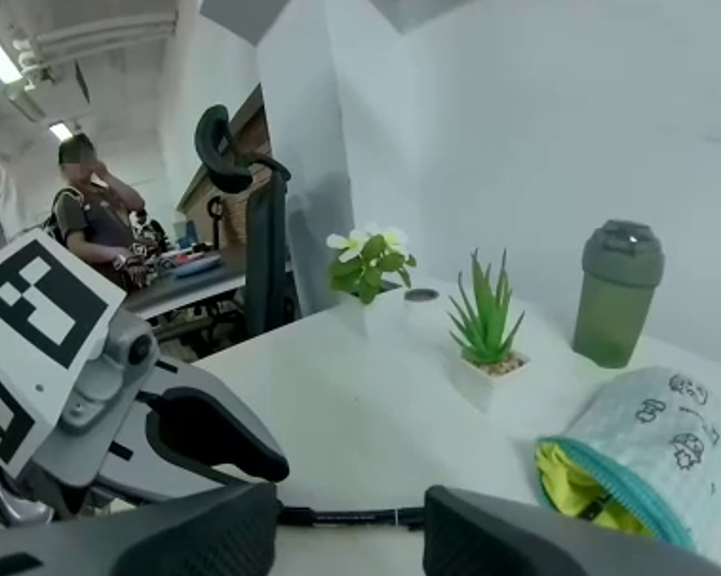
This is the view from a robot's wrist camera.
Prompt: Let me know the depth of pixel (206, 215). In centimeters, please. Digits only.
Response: 273.6

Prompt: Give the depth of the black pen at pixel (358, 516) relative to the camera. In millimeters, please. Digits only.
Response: 142

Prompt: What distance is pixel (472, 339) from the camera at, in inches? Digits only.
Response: 8.9

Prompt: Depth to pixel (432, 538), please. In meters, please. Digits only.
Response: 0.070

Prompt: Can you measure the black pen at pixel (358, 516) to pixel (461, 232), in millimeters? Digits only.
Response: 596

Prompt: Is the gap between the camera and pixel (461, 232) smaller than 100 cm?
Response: Yes.

